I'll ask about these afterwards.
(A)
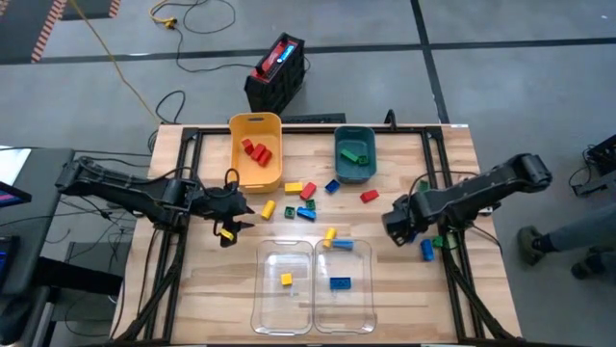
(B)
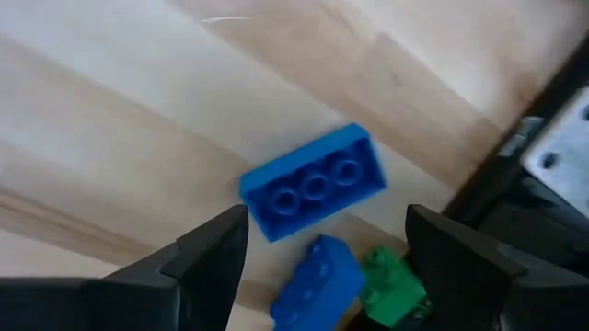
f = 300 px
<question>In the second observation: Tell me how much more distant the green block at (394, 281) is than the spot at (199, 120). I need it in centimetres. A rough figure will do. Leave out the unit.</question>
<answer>3</answer>
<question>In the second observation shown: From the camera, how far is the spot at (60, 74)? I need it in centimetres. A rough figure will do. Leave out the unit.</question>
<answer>12</answer>
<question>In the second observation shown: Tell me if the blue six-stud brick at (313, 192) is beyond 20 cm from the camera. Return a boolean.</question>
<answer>false</answer>
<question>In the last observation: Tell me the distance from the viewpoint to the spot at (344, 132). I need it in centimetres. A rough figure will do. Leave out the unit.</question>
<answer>15</answer>
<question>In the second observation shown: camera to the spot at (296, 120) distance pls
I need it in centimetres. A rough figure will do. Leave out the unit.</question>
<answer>14</answer>
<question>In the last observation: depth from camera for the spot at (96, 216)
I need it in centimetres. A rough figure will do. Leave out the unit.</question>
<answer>14</answer>
